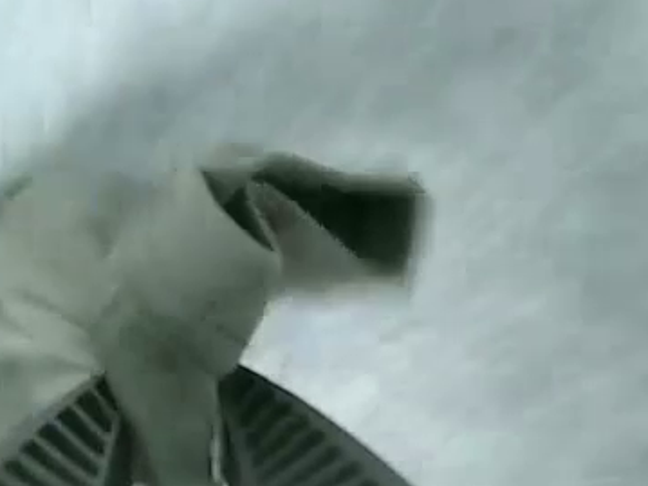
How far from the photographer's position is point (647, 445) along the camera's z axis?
24.5 cm

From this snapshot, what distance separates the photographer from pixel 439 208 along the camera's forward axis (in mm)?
229

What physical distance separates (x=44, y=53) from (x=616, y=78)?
151 mm

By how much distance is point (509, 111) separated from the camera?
0.224 metres

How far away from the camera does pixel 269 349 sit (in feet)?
0.768

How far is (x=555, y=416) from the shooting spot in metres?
0.242

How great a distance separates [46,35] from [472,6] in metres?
0.113

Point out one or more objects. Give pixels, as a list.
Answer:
- shirt (172,284)

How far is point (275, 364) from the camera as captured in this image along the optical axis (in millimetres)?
235

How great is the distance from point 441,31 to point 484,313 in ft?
0.254

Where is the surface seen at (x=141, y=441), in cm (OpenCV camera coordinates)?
(-2.7, 3.0, 12.1)

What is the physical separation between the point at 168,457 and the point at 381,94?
0.421ft

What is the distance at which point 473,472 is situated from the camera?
0.245 metres

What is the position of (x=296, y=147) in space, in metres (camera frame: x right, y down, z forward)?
(-0.007, -0.026, 0.223)

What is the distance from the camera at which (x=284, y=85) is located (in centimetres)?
22.0
